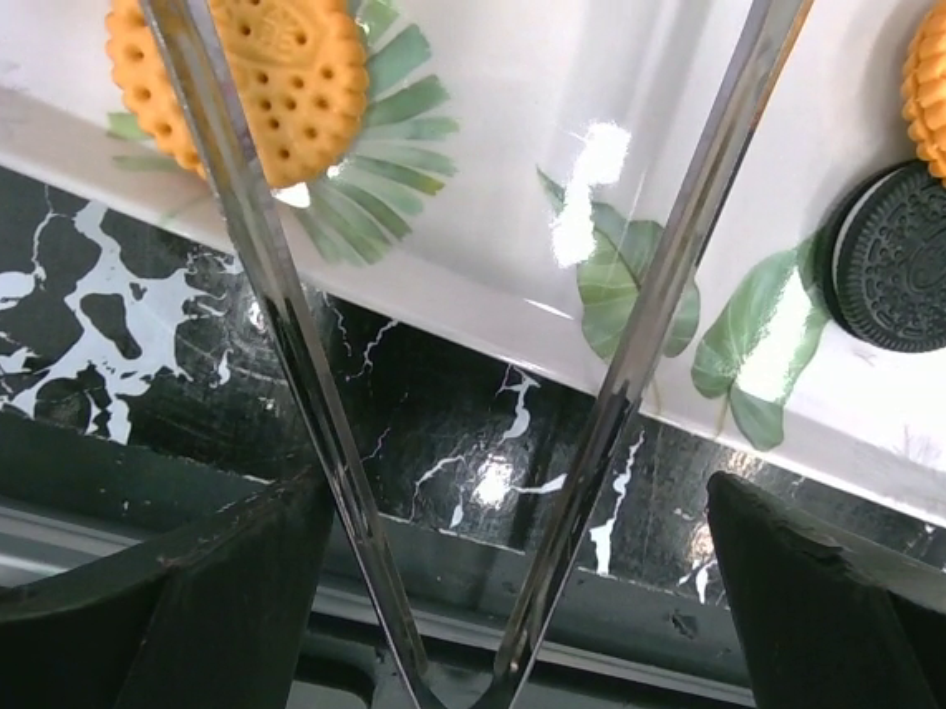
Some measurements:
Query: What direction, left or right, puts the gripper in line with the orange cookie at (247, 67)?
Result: Left
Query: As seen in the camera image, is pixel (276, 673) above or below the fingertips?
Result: Below
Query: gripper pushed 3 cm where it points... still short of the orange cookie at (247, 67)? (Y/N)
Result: Y
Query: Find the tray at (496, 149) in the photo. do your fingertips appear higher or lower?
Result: Lower
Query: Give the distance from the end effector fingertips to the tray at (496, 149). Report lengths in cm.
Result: 7.6 cm
